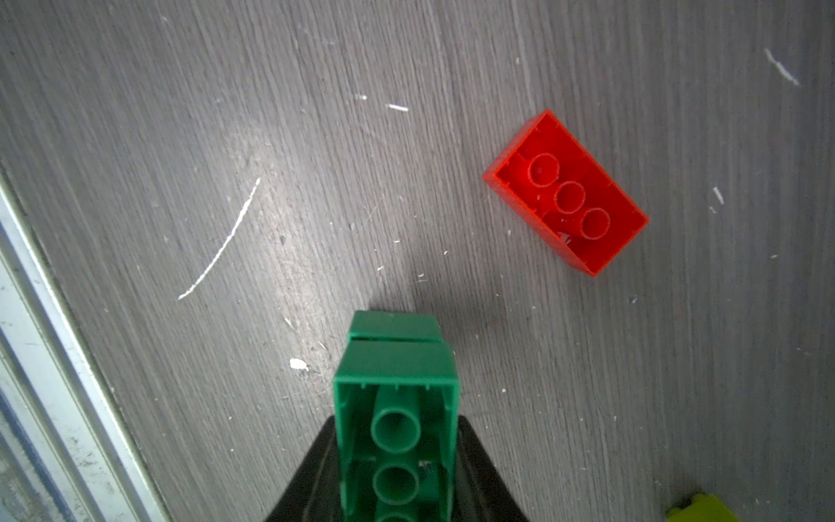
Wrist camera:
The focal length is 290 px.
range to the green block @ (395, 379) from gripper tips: 3 centimeters.
